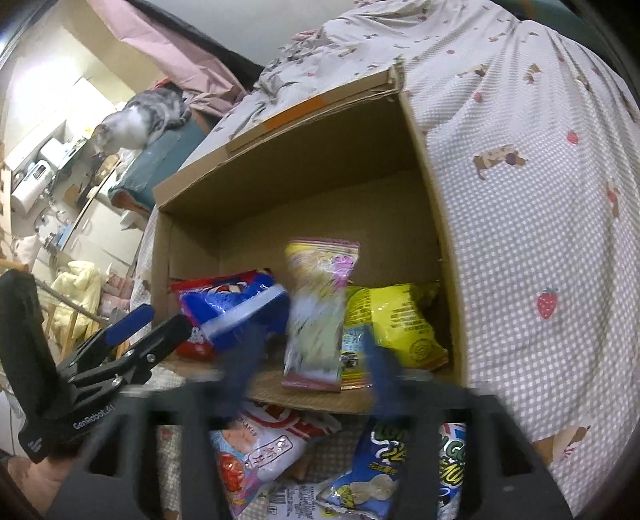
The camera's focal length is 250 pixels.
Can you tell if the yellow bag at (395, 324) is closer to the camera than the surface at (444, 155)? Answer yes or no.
yes
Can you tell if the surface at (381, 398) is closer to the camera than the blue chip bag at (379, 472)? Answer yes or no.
yes
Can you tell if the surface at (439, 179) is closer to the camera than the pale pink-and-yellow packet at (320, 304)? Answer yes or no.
no
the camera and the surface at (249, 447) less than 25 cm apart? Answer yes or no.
yes
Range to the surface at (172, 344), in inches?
approx. 5.0 in
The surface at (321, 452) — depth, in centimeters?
approx. 16.2 cm
